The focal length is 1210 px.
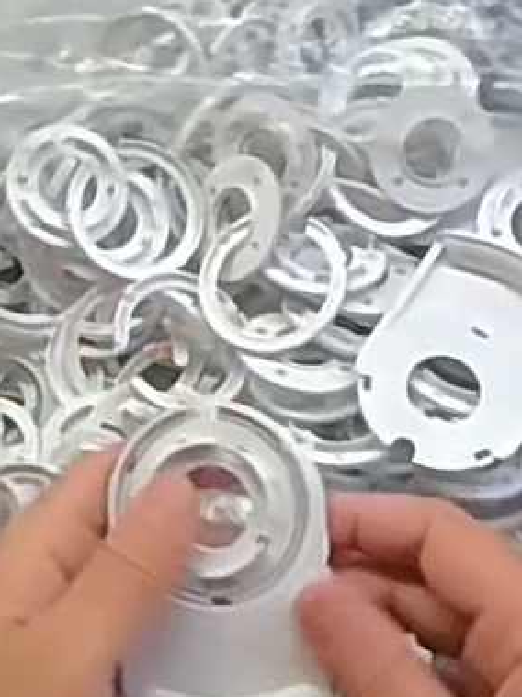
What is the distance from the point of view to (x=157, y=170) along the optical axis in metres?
0.446

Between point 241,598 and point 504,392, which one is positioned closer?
point 241,598

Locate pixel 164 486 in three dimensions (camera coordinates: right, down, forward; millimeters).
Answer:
(-25, 35, 312)

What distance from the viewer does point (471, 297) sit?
1.362 feet

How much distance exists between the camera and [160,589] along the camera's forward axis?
0.304 m

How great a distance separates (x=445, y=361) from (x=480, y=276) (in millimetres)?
36

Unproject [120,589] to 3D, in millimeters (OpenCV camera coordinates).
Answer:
(-35, 59, 296)

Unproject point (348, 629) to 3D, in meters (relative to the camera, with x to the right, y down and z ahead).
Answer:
(0.020, 0.067, 0.295)

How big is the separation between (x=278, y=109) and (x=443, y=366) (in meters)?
0.108

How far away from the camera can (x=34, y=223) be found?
417mm

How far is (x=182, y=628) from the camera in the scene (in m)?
0.314

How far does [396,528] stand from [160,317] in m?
0.160

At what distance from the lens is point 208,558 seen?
31.3 centimetres

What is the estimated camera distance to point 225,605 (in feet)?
1.037

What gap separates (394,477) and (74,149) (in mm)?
159

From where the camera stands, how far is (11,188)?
41.5 cm

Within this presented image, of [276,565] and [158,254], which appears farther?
[158,254]

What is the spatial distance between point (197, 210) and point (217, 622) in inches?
6.86

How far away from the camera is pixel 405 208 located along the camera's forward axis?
0.436 meters

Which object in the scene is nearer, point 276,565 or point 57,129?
point 276,565

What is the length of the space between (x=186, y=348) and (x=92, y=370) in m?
0.037
